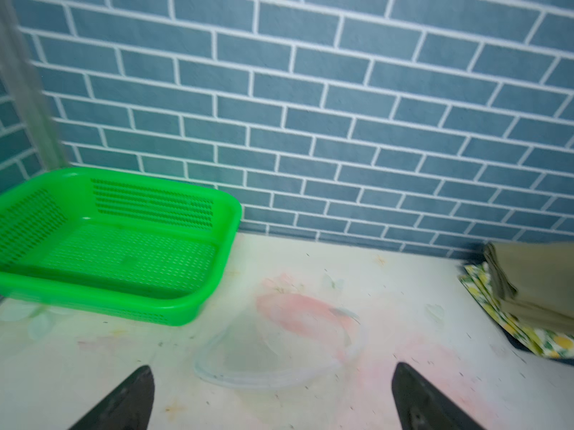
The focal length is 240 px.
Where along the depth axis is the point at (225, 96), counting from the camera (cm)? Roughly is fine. ~40 cm.
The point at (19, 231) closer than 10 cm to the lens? Nope.
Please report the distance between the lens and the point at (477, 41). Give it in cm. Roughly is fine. ~39 cm.
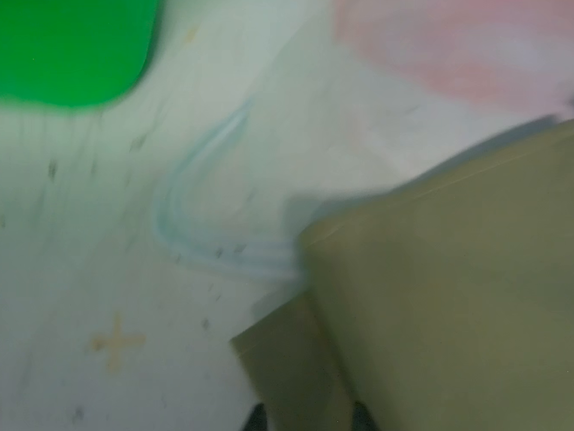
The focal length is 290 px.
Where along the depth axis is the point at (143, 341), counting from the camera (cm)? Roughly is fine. ~12 cm.
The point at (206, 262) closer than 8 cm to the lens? Nope.
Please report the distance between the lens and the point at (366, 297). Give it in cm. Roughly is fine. ~11 cm.
